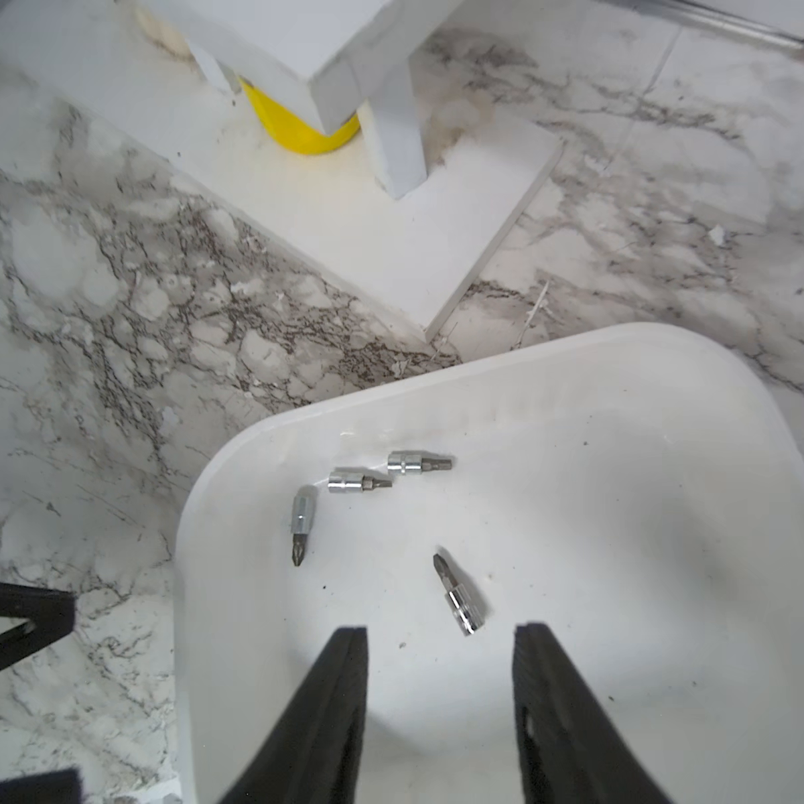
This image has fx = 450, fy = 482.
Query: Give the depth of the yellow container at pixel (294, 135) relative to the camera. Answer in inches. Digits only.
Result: 11.0
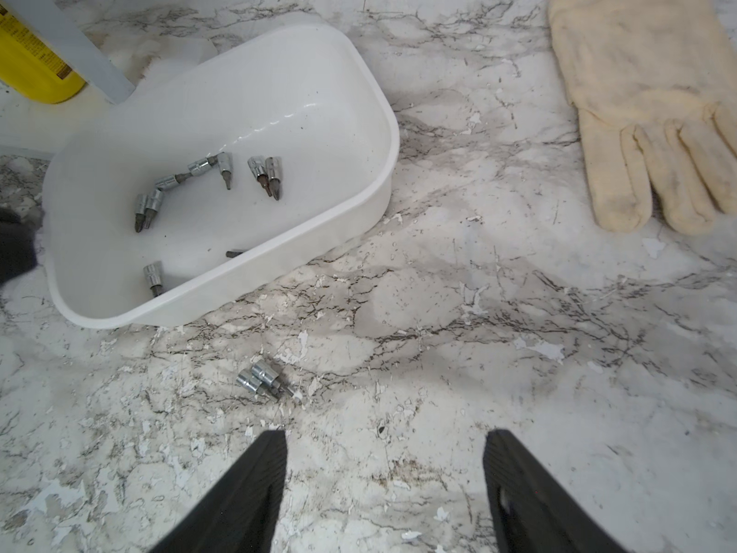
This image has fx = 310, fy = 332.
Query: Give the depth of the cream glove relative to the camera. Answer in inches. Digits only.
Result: 9.3
